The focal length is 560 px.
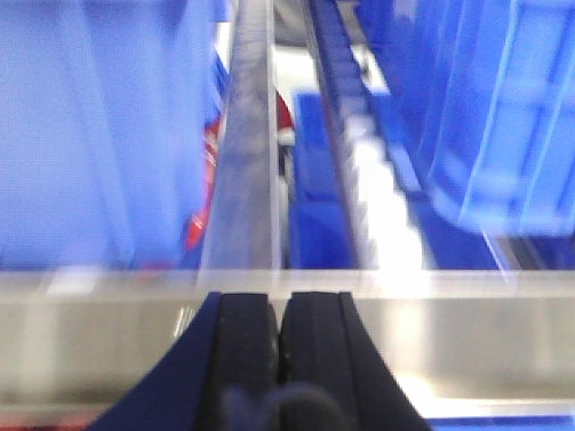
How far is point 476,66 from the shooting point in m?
0.29

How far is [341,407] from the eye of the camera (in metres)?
0.08

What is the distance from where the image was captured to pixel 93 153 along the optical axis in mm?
233

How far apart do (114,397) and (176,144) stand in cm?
13.8

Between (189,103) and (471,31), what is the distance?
15.3 cm

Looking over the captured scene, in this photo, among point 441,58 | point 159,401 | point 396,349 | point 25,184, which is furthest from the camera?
point 441,58

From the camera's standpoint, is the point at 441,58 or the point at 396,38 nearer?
the point at 441,58

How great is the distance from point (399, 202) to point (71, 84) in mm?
215

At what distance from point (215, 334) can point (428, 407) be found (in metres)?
0.24

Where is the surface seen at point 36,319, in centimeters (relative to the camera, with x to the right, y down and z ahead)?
(-11.5, 4.7, 26.1)

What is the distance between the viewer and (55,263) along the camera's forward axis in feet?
0.88

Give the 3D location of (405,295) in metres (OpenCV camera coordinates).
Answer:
(0.054, 0.036, 0.263)

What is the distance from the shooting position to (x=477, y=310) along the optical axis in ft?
0.89

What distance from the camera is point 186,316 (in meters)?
0.27

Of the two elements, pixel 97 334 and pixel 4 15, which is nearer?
pixel 4 15

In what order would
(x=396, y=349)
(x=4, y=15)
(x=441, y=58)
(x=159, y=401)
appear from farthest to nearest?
(x=441, y=58) > (x=396, y=349) > (x=4, y=15) > (x=159, y=401)

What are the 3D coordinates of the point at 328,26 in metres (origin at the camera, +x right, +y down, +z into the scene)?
(0.045, -0.207, 0.607)

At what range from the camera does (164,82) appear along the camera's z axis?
0.718 ft

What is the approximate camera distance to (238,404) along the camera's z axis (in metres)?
0.08

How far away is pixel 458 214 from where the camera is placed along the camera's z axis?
323mm

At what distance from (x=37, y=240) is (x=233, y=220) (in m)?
0.10

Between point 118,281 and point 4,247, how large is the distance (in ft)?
0.18

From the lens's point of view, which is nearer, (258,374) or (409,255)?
(258,374)
